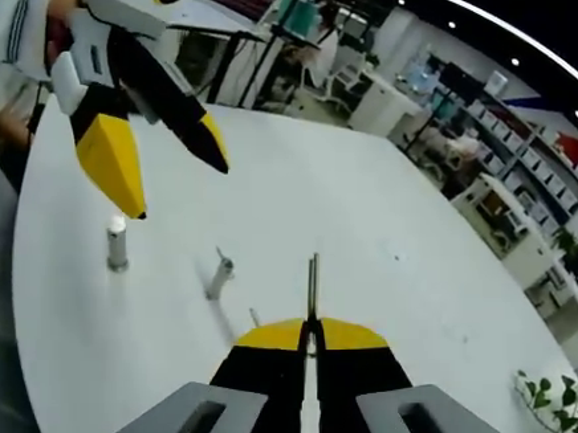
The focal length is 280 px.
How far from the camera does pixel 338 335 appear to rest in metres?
0.095

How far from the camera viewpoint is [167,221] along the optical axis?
333 mm

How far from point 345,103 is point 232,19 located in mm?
3428

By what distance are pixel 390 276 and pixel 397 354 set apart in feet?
0.503

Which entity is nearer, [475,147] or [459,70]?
[459,70]

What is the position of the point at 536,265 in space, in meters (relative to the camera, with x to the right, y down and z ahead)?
(2.314, 0.523, 1.870)

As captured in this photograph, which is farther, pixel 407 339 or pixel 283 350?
pixel 407 339

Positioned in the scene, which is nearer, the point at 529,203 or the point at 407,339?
the point at 407,339

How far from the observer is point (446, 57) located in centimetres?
430.6

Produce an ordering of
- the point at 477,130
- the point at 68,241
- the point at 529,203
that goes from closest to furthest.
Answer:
the point at 68,241 < the point at 529,203 < the point at 477,130

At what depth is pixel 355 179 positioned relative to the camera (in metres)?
0.671

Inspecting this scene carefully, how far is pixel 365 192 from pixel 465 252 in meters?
0.380

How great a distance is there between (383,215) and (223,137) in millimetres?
386

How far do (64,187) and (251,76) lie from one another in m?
1.993

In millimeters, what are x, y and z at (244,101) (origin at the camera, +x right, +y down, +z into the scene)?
(-379, -953, 2188)

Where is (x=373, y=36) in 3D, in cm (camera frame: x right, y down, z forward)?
(172.9, -376.1, 482.8)

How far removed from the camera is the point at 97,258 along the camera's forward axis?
0.816 ft

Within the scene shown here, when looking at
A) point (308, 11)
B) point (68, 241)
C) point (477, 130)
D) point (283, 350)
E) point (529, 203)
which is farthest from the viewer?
point (477, 130)

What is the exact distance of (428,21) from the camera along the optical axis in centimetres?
430.7

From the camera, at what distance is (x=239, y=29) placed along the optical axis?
55.6 cm

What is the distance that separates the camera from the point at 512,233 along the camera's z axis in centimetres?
334.9

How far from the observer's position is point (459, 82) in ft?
9.748

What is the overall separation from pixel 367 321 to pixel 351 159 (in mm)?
497
